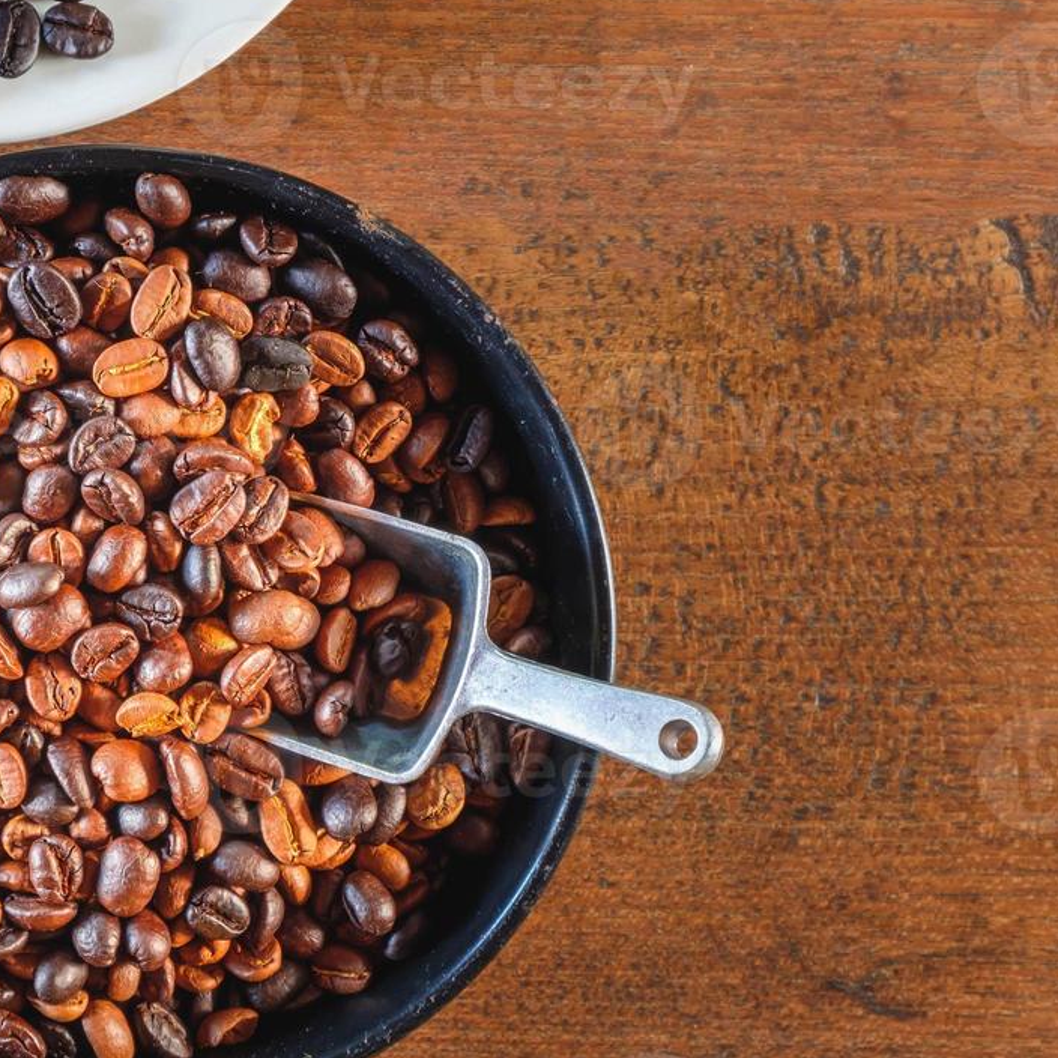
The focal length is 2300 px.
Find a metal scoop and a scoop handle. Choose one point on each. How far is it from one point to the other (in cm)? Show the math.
Metal scoop: at (495, 678), depth ≈ 30.2 cm
Scoop handle: at (597, 713), depth ≈ 29.2 cm
Offset across the image ≈ 1.3 cm
Depth offset = 30.2 - 29.2 = 1.0 cm
Distance = sqrt(offset across the image^2 + depth offset^2) = sqrt(1.3^2 + 1.0^2) = 1.6 cm
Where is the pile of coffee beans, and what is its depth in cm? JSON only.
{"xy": [86, 624], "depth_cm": 31.6}
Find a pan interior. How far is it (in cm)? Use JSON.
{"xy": [466, 890], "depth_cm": 33.0}
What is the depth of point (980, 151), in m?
0.37
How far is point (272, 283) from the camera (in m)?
0.33
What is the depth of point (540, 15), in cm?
36.5
